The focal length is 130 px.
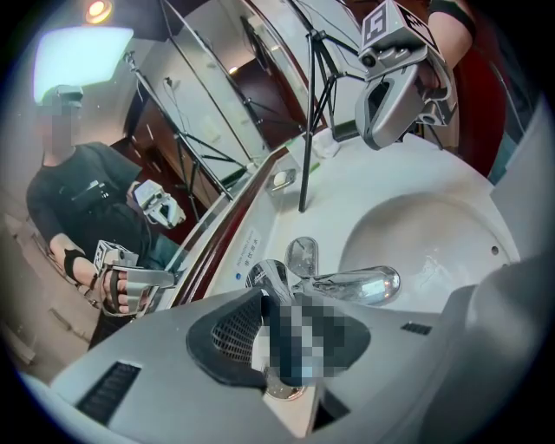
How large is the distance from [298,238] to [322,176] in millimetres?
276

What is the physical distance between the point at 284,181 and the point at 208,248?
0.805 ft

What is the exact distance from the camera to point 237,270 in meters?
0.212

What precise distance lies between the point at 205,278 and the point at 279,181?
11.04 inches

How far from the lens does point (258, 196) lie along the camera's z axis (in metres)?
0.316

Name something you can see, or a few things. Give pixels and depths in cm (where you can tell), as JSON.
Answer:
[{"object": "spout", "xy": [368, 284]}, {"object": "handle", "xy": [302, 257], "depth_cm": 24.0}]

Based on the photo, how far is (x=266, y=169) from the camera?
0.389m

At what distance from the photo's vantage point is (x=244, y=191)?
28.1 centimetres

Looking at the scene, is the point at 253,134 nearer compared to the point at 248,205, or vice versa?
the point at 248,205

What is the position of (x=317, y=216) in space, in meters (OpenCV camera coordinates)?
(0.103, -0.009, 0.307)

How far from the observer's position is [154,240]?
521 mm

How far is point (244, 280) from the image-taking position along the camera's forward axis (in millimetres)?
220

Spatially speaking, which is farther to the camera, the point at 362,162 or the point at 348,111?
the point at 348,111

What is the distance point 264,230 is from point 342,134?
62.4 centimetres

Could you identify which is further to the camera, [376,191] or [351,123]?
[351,123]

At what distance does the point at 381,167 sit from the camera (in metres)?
0.315

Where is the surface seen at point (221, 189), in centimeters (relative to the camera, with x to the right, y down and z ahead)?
(-18.2, -10.5, 42.2)

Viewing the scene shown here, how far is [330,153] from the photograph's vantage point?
51.8cm
